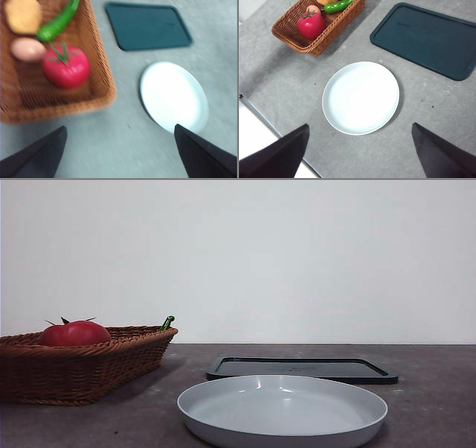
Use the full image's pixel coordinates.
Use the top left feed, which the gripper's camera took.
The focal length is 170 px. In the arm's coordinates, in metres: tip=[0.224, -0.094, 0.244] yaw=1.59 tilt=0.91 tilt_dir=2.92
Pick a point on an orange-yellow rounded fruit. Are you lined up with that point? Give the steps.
Orange-yellow rounded fruit: at (23, 15)
Spot straight below the gripper: (86, 163)
Offset right in the image ≈ -0.150 m
Offset up in the image ≈ 0.239 m
Image right, in the arm's axes = (cos(yaw), sin(yaw)) = (cos(1.59), sin(1.59)) = (-0.019, 1.000)
Image up, in the arm's axes = (-sin(yaw), cos(yaw)) = (-1.000, -0.019)
Move = offset right · image right + offset up · image up = -0.150 · (-0.019, 1.000) + 0.239 · (-1.000, -0.019) = (-0.236, -0.155) m
Target = tip + move = (0.224, -0.094) + (-0.236, -0.155) = (-0.012, -0.249) m
Length of the move = √((-0.236)² + (-0.155)²) = 0.282 m
Lined up (within 0.02 m)? 0.282 ≥ 0.02, so no
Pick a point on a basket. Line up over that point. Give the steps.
Basket: at (100, 70)
Spot straight below the gripper: (86, 163)
Offset right in the image ≈ 0.004 m
Offset up in the image ≈ 0.165 m
Image right, in the arm's axes = (cos(yaw), sin(yaw)) = (cos(1.59), sin(1.59)) = (-0.019, 1.000)
Image up, in the arm's axes = (-sin(yaw), cos(yaw)) = (-1.000, -0.019)
Move = offset right · image right + offset up · image up = 0.004 · (-0.019, 1.000) + 0.165 · (-1.000, -0.019) = (-0.165, 0.001) m
Target = tip + move = (0.224, -0.094) + (-0.165, 0.001) = (0.059, -0.093) m
Length of the move = √((-0.165)² + 0.001²) = 0.165 m
Lined up already (within 0.02 m)? 0.165 ≥ 0.02, so no
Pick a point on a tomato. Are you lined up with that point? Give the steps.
Tomato: at (65, 67)
Spot straight below the gripper: (86, 163)
Offset right in the image ≈ -0.058 m
Offset up in the image ≈ 0.138 m
Image right, in the arm's axes = (cos(yaw), sin(yaw)) = (cos(1.59), sin(1.59)) = (-0.019, 1.000)
Image up, in the arm's axes = (-sin(yaw), cos(yaw)) = (-1.000, -0.019)
Move = offset right · image right + offset up · image up = -0.058 · (-0.019, 1.000) + 0.138 · (-1.000, -0.019) = (-0.137, -0.061) m
Target = tip + move = (0.224, -0.094) + (-0.137, -0.061) = (0.087, -0.155) m
Length of the move = √((-0.137)² + (-0.061)²) = 0.150 m
Lined up (within 0.02 m)? 0.150 ≥ 0.02, so no
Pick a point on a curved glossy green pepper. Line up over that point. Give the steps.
Curved glossy green pepper: at (57, 23)
Spot straight below the gripper: (86, 163)
Offset right in the image ≈ -0.095 m
Offset up in the image ≈ 0.265 m
Image right, in the arm's axes = (cos(yaw), sin(yaw)) = (cos(1.59), sin(1.59)) = (-0.019, 1.000)
Image up, in the arm's axes = (-sin(yaw), cos(yaw)) = (-1.000, -0.019)
Move = offset right · image right + offset up · image up = -0.095 · (-0.019, 1.000) + 0.265 · (-1.000, -0.019) = (-0.263, -0.100) m
Target = tip + move = (0.224, -0.094) + (-0.263, -0.100) = (-0.039, -0.194) m
Length of the move = √((-0.263)² + (-0.100)²) = 0.281 m
Lined up already (within 0.02 m)? 0.281 ≥ 0.02, so no
